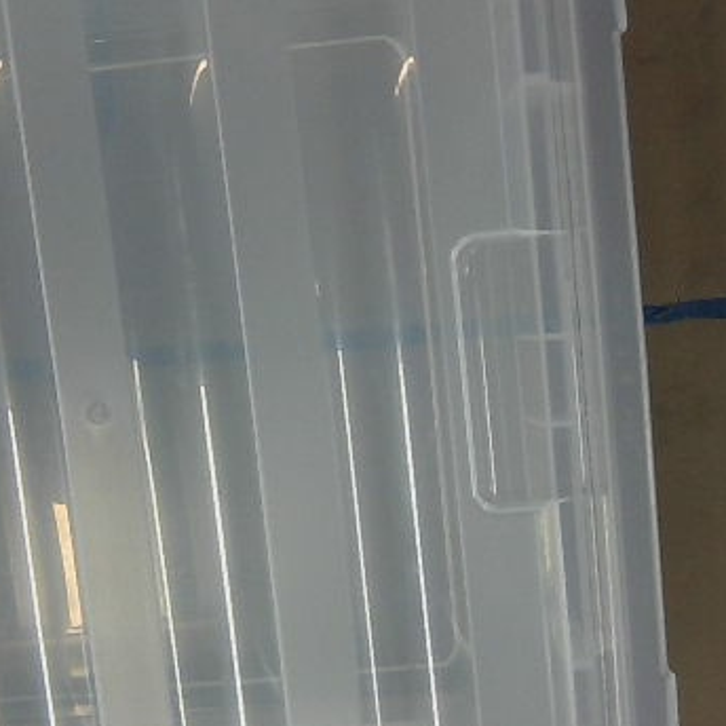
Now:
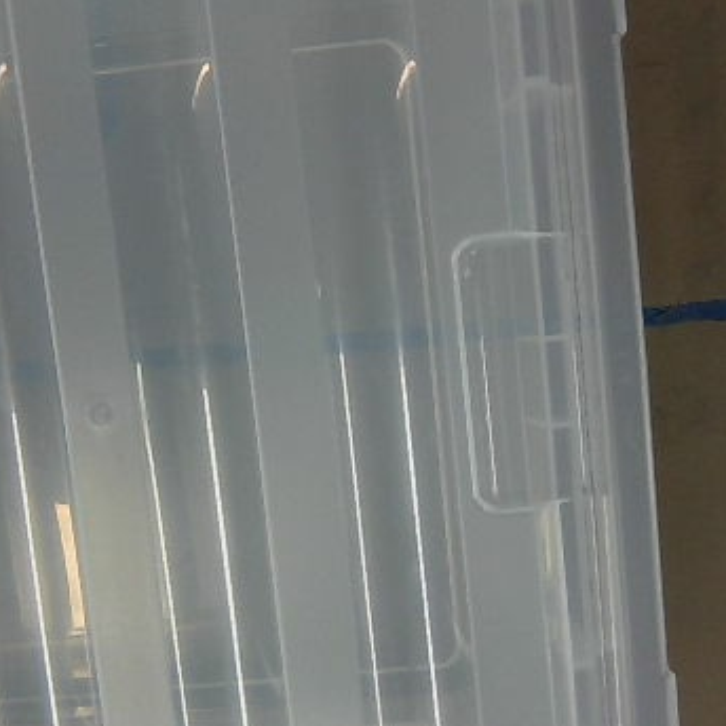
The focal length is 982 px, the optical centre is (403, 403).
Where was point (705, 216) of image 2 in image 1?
[705, 213]
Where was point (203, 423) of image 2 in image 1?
[201, 421]
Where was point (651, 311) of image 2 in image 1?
[651, 309]
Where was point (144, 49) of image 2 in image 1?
[141, 46]
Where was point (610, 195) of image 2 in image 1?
[610, 192]
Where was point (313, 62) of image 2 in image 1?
[311, 59]
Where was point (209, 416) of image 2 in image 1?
[207, 415]
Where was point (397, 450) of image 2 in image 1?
[396, 449]
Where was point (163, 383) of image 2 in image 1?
[160, 381]
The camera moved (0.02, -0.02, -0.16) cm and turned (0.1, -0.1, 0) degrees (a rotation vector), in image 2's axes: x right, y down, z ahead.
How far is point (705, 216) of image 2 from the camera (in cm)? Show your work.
Match in image 1: (705, 213)
Lens distortion: small
With the camera's turn undone = (705, 213) rotated by (-0.1, 0.1, 0) degrees = (707, 215)
Disparity in x = 707 − 705 = 2 px, too small to triangulate
Depth ≈ 47.1 cm
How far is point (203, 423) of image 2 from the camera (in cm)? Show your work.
Match in image 1: (201, 421)
Lens distortion: small
With the camera's turn undone = (201, 421) rotated by (-0.1, 0.1, 0) degrees = (203, 423)
Disparity in x = 203 − 203 = 0 px, too small to triangulate
Depth ≈ 46.8 cm
